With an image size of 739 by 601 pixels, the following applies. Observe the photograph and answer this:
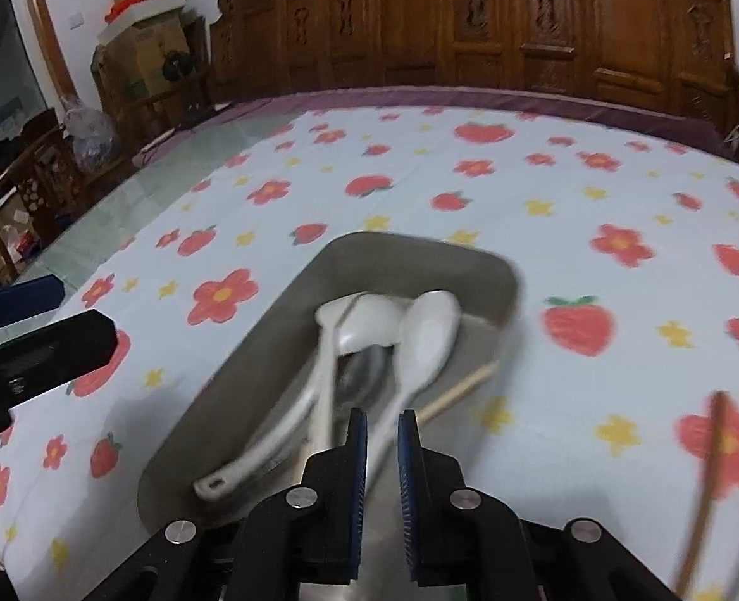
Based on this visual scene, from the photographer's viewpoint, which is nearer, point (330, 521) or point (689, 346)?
point (330, 521)

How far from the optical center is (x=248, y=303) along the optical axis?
30.5 cm

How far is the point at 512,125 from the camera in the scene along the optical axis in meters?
0.490

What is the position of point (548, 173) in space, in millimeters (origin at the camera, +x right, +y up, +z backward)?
(191, 139, -372)

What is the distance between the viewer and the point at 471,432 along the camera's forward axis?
7.51 inches

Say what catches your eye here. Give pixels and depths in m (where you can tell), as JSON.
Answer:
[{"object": "grey metal tray", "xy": [485, 273], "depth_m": 0.214}, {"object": "brown chopstick", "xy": [707, 482]}]

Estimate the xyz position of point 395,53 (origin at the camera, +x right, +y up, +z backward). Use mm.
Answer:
(81, 855, -1152)

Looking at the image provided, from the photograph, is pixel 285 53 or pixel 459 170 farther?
pixel 285 53

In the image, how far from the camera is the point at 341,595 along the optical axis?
0.463ft

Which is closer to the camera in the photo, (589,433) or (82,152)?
(589,433)

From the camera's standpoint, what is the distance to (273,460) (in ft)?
0.655

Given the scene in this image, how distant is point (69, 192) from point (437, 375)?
1518 mm

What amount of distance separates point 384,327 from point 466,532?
0.166 m

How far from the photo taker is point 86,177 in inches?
52.94

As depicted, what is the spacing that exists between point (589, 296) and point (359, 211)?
226 mm

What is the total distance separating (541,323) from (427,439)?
0.108m

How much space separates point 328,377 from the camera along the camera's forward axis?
21.1cm

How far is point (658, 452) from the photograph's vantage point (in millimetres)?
153
